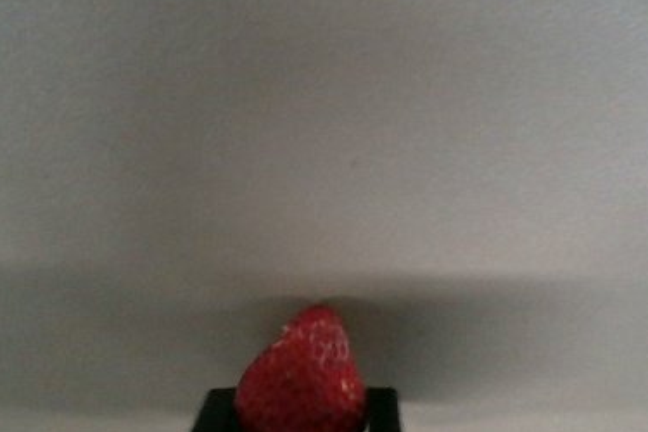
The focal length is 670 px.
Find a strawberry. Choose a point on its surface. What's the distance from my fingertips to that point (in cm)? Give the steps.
Where the fingertips would meet: pixel (302, 424), depth ≈ 16.4 cm
Strawberry: pixel (301, 393), depth ≈ 13.7 cm
Forward = object depth - fingertip depth = 13.7 - 16.4 = -2.7 cm
Right of the fingertips ≈ 0.2 cm
Down from the fingertips ≈ -1.6 cm
Straight-line distance = sqrt(forward^2 + right^2 + down^2) = sqrt((-2.7)^2 + 0.2^2 + (-1.6)^2) = 3.1 cm
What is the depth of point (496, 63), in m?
0.125
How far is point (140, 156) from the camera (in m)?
0.134
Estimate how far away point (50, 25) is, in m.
0.122
